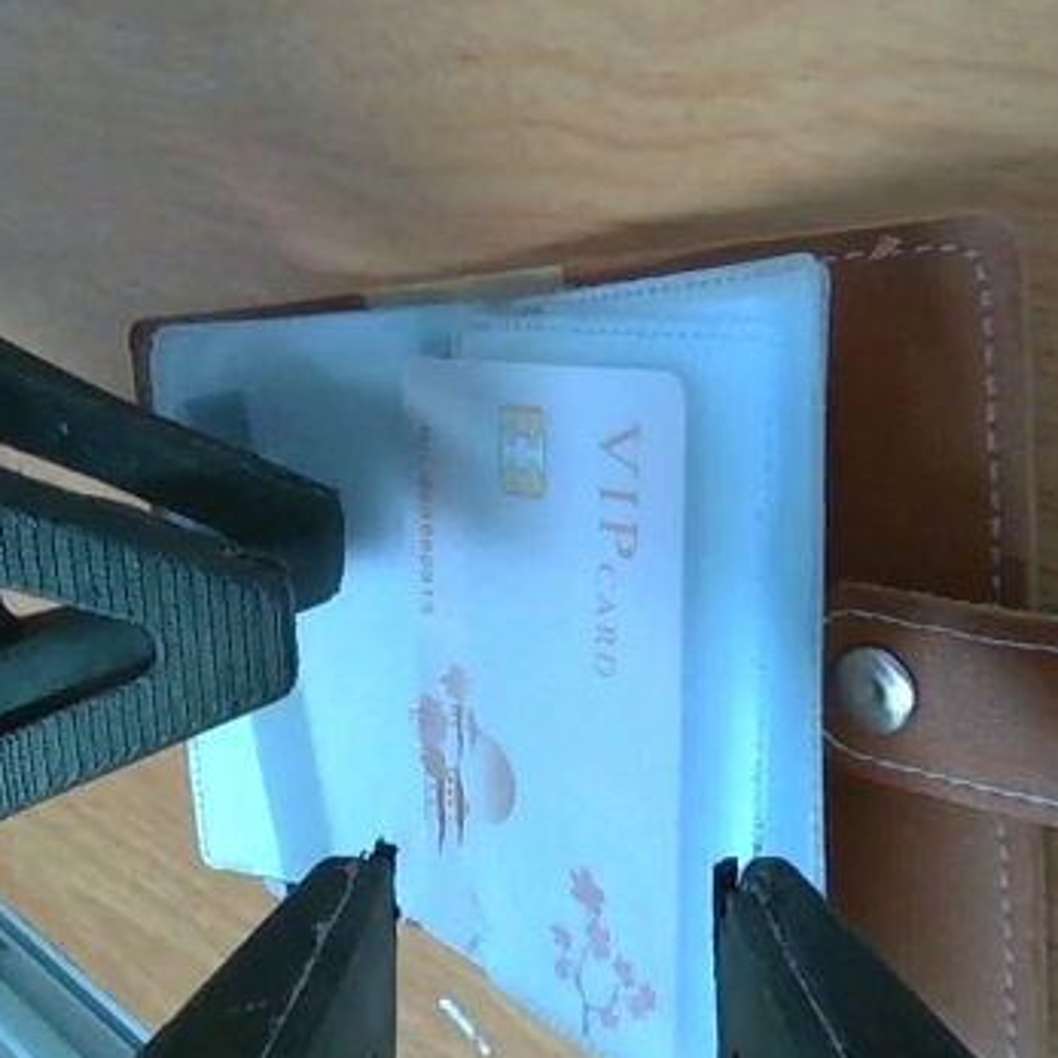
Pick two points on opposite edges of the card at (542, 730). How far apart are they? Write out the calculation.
True size ≈ 8.4 cm
Edge pixels: (542, 367), (542, 1013)
Size in the image = 1013 − 367 = 646 px
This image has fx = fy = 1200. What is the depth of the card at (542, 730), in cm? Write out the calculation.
Distance = focal length × true size / size in the image = 1200 × 8.4 / 646 = 15.6 cm
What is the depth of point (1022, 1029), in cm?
12.8
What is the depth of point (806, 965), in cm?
7.1
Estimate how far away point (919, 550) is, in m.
0.127
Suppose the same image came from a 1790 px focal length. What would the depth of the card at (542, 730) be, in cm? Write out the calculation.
Distance = focal length × true size / size in the image = 1790 × 8.4 / 646 = 23.3 cm
